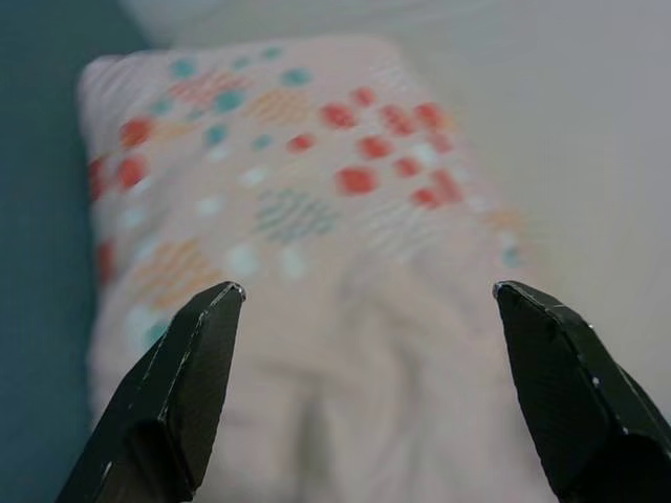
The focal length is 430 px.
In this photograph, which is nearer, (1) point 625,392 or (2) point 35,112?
(1) point 625,392

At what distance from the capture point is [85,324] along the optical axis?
31.5cm

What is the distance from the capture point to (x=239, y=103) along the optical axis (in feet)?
1.299

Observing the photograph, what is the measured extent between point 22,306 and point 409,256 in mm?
256

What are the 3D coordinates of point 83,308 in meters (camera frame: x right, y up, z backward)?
(-0.192, -0.043, -0.321)

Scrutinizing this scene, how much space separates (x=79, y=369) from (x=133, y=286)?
6.6 cm

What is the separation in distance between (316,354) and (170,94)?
10.97 inches

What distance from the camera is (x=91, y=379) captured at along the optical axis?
11.56 inches

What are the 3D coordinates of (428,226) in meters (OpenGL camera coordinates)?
(0.066, 0.018, -0.336)

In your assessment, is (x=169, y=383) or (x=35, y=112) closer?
(x=169, y=383)

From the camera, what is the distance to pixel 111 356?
287 millimetres

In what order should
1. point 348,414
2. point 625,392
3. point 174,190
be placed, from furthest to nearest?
1. point 174,190
2. point 348,414
3. point 625,392

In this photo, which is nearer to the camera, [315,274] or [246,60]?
[315,274]

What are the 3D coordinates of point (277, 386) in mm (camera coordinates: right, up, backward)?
(-41, -86, -274)

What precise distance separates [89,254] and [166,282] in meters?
0.101

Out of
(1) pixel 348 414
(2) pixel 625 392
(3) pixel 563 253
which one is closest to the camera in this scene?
(2) pixel 625 392

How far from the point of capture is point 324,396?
0.274m

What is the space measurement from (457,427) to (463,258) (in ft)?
0.394

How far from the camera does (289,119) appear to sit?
1.271 feet

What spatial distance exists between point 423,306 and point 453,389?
0.057m

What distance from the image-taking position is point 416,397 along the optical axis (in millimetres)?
274

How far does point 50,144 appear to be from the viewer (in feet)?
1.178

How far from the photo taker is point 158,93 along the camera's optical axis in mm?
399
